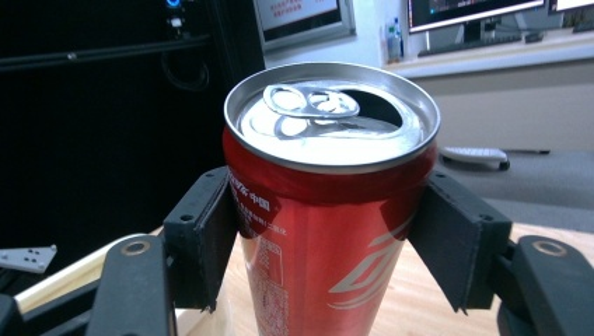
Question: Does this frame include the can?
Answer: Yes.

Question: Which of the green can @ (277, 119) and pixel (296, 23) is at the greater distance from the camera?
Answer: Can't see any green can.

